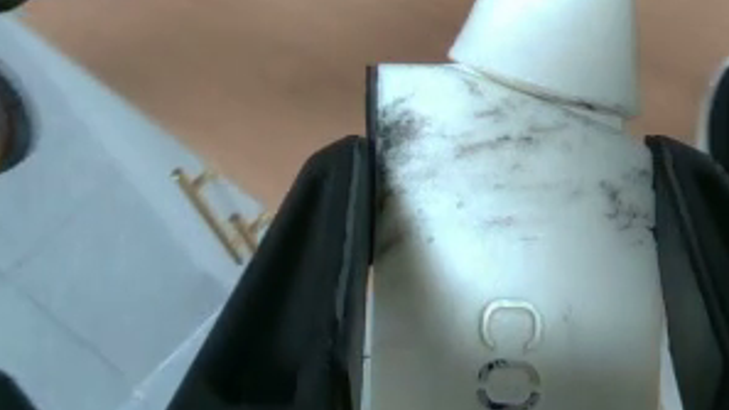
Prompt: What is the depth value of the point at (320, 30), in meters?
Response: About 0.711 meters

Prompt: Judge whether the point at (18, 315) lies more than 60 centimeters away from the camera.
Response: Yes

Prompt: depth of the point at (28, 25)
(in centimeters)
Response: About 83.9 centimeters

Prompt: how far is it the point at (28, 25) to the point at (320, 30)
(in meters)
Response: About 0.326 meters

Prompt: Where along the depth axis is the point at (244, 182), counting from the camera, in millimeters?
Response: About 626 millimeters

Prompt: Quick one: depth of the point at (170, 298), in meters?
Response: About 1.348 meters

